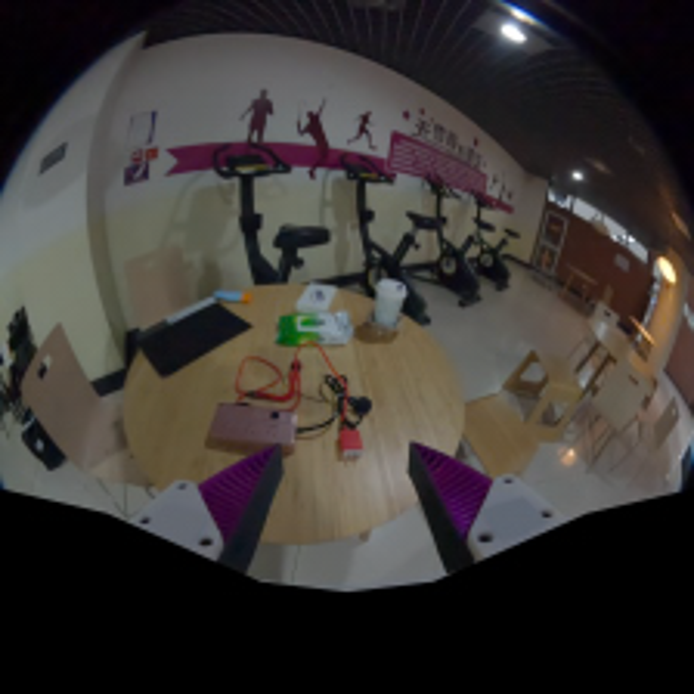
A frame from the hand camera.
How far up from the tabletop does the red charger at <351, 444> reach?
2.6 cm
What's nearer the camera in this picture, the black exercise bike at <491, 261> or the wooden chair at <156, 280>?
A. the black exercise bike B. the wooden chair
B. the wooden chair
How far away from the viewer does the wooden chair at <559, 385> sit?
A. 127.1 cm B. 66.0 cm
A. 127.1 cm
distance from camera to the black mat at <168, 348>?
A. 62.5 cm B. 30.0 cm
A. 62.5 cm
